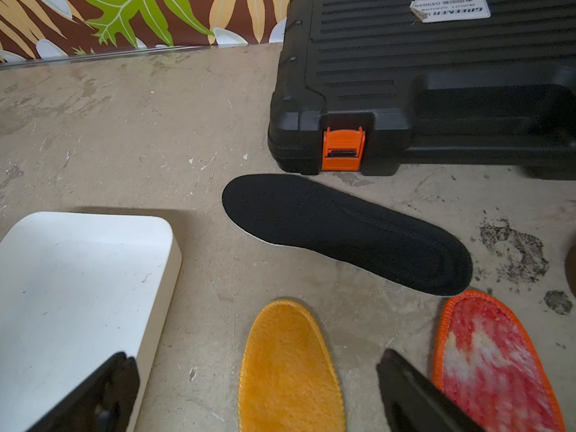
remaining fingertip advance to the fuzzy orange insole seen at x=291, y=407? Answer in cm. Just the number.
6
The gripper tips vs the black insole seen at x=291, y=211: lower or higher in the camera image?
lower
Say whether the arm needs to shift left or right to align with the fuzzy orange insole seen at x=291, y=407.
right
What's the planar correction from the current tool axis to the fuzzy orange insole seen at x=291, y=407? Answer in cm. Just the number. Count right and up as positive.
(+3, -12)
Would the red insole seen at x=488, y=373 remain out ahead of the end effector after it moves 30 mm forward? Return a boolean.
true
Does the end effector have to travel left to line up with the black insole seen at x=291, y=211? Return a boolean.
false
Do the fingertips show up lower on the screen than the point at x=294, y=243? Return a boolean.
true
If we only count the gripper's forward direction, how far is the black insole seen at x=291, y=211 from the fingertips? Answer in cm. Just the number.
19
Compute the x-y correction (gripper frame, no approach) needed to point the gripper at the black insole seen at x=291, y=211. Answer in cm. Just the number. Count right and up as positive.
(+4, -3)
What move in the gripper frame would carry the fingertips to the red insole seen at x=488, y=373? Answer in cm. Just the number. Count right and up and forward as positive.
(+17, -9, +6)
